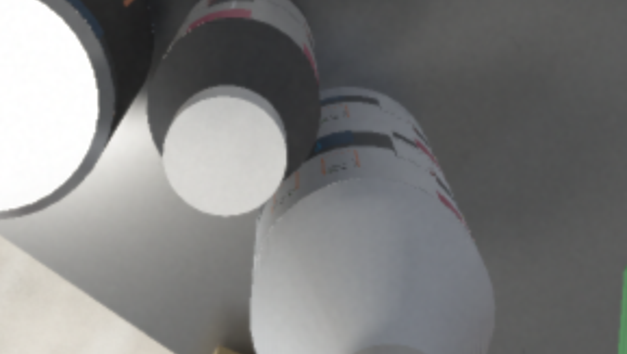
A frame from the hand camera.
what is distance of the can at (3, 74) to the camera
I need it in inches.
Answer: I'd estimate 12.7in.
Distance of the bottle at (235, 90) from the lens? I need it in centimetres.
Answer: I'd estimate 28.5cm.
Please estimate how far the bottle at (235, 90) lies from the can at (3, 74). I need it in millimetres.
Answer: Estimated: 78mm.
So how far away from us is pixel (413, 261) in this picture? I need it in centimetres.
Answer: The depth is 28.6cm.
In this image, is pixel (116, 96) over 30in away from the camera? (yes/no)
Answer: No
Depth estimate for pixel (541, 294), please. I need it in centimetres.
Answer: Roughly 46.4cm.
